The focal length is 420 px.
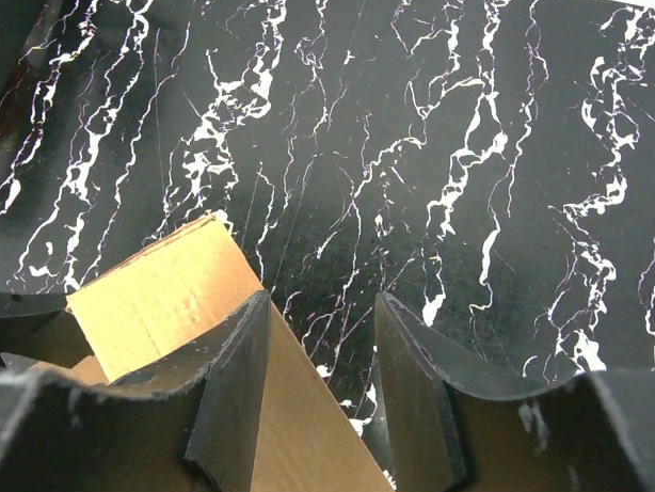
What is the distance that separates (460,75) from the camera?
1.271 feet

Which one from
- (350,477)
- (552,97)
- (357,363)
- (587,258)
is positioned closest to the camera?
(350,477)

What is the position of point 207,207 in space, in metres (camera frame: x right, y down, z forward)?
(-0.101, -0.032, 0.353)

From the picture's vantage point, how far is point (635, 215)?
0.350 metres

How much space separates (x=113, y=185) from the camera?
359 mm

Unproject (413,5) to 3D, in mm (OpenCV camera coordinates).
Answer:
(84, -236, 408)

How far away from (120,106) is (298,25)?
0.184 meters

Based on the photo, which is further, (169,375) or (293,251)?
(293,251)

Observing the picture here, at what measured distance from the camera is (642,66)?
0.389 m

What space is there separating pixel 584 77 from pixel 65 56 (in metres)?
0.490

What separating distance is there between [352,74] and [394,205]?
0.134 m

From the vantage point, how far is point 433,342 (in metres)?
0.097

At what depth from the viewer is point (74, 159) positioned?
0.365m

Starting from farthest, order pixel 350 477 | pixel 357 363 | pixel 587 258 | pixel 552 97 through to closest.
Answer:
pixel 552 97 → pixel 587 258 → pixel 357 363 → pixel 350 477

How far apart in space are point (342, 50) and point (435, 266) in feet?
0.725

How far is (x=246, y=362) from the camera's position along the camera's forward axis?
105 mm

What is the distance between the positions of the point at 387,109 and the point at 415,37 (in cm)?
8.4

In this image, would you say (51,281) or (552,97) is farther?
(552,97)

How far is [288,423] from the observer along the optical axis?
5.91 inches

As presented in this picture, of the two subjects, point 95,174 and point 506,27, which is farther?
point 506,27

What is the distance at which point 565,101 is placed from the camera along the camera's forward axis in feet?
1.246

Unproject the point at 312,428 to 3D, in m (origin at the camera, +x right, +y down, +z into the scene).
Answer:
(-0.006, 0.066, 0.151)

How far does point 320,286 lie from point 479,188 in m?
0.160
